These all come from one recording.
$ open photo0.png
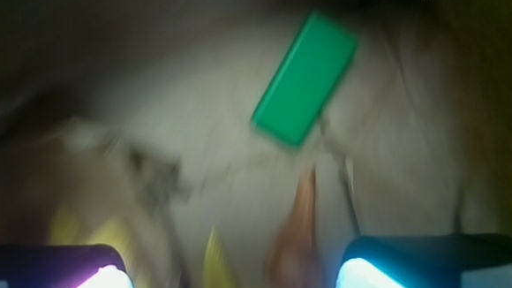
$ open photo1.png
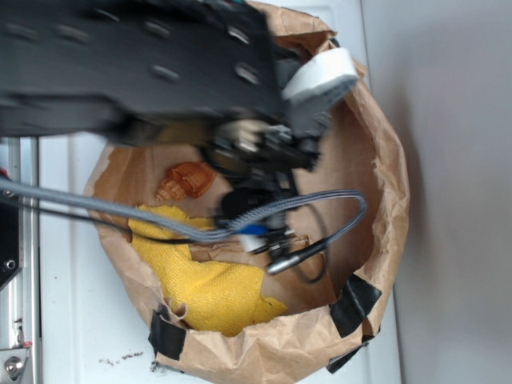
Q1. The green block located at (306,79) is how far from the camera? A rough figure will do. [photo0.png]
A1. The depth of the green block located at (306,79) is 6 in.

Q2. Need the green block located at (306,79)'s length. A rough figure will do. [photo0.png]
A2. At full length, the green block located at (306,79) measures close to 3 in.

